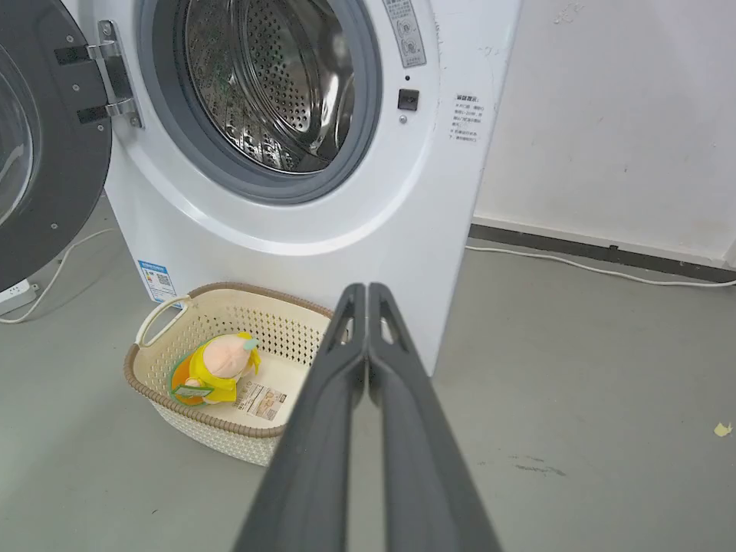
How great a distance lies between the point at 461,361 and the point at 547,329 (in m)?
0.22

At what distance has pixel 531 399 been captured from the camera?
2.255 ft

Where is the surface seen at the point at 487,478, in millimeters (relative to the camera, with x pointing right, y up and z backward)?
(180, -306, -576)

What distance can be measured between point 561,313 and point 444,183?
0.57m

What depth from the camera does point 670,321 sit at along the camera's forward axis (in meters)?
0.85

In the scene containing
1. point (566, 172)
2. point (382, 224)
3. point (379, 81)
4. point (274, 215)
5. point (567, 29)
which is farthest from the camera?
point (566, 172)

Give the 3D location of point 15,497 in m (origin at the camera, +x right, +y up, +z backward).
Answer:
(-0.514, -0.324, -0.514)

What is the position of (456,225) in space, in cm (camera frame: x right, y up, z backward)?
(11.1, 6.5, -47.7)

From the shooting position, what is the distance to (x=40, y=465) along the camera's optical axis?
1.805 ft

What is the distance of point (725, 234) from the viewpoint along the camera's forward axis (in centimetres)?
89.3

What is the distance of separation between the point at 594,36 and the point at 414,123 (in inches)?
23.17

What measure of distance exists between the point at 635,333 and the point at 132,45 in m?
1.05

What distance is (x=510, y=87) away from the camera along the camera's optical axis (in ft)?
2.76

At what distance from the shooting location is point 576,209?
3.151 feet

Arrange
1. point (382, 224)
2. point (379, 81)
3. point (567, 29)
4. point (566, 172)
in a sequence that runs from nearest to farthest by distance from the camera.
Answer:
1. point (379, 81)
2. point (382, 224)
3. point (567, 29)
4. point (566, 172)

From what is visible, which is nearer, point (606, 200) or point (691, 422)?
point (691, 422)

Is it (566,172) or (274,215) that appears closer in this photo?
(274,215)

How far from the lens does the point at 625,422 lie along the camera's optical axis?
0.66 m

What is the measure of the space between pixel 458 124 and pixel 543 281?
667 millimetres

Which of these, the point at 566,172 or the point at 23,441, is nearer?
the point at 23,441

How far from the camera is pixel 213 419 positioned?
0.47 metres

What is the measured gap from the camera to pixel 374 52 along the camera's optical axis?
1.334 feet

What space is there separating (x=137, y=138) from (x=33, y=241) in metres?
0.21
